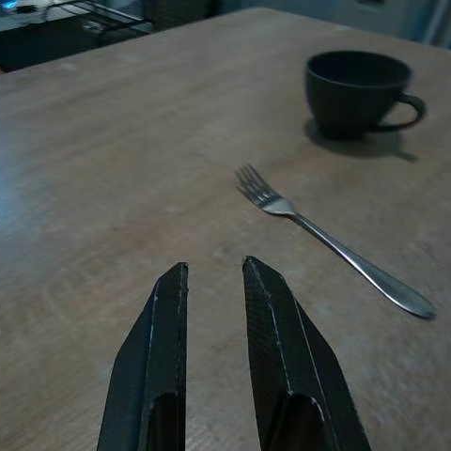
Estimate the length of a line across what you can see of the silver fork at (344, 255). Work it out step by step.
Actual size ≈ 19.3 cm
Edge pixels: (236, 172), (428, 319)
Apparent size = √((428 − 236)² + (319 − 172)²) = 242 px
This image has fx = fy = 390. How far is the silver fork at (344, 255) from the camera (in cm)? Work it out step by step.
Depth = focal length × actual size ÷ apparent size = 390 × 19.3 ÷ 242 = 31.1 cm
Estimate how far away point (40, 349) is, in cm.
22.9
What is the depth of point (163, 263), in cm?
28.1
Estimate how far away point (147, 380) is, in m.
0.066
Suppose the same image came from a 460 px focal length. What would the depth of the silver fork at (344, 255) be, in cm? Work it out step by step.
Depth = focal length × actual size ÷ apparent size = 460 × 19.3 ÷ 242 = 36.7 cm
